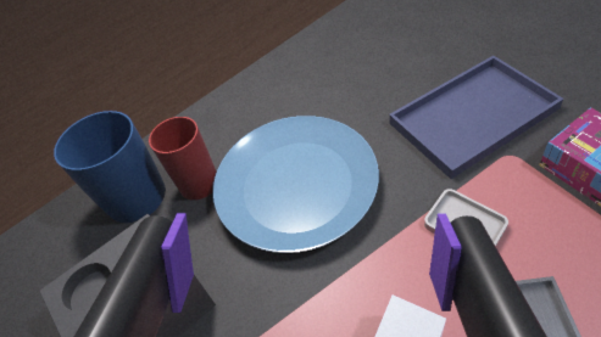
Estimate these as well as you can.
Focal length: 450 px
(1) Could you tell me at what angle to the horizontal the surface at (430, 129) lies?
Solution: 0°.
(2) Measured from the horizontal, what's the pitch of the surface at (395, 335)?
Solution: 0°.
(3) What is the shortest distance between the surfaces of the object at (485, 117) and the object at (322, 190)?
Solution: 0.054 m.
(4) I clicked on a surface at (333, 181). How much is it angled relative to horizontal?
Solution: 0°.
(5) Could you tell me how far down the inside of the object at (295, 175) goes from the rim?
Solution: 0.018 m.
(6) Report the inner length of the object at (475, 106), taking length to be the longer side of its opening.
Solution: 0.181 m.
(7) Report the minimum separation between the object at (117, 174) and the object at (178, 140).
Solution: 0.011 m.
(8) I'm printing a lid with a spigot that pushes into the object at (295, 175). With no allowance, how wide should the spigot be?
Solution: 0.196 m.
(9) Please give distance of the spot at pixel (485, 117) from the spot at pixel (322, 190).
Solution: 0.236 m.
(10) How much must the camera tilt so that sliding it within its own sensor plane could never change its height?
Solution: 39°.
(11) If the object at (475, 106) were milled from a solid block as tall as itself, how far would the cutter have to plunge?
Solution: 0.014 m.
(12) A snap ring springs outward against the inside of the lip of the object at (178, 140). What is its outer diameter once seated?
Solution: 0.052 m.
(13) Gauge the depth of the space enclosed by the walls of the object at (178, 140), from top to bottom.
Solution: 0.087 m.
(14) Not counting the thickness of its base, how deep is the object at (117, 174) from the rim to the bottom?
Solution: 0.109 m.
